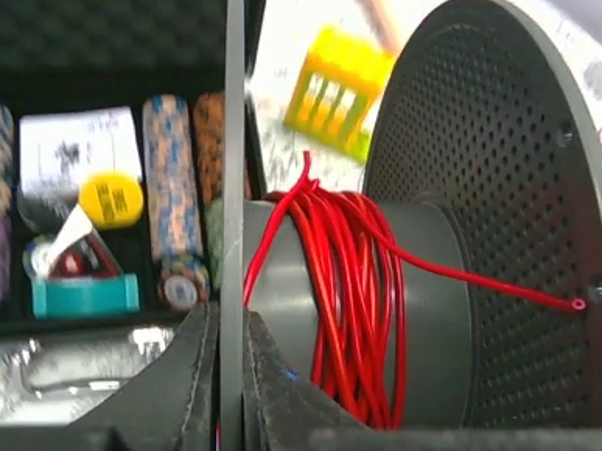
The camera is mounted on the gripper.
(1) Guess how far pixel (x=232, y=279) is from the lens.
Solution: It's 10.2 cm away.
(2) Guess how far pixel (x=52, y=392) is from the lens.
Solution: It's 42.5 cm away.
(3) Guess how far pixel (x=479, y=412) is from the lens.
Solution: It's 15.7 cm away.
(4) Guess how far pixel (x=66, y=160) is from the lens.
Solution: It's 47.5 cm away.
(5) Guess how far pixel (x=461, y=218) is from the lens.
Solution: It's 17.2 cm away.
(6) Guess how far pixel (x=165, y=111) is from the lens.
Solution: It's 49.3 cm away.
